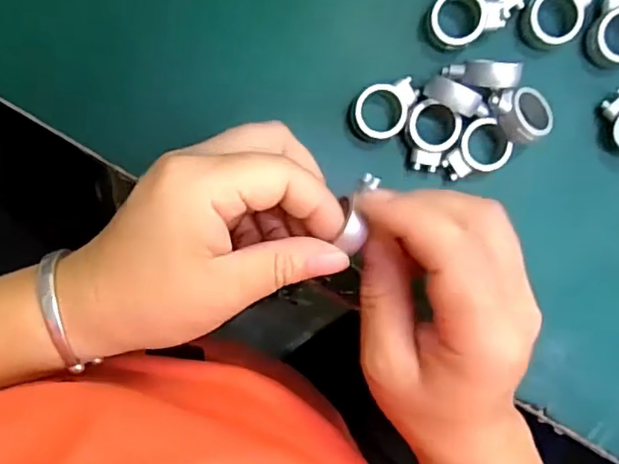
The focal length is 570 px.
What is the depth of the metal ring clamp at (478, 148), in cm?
28.3
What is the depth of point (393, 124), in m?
0.27
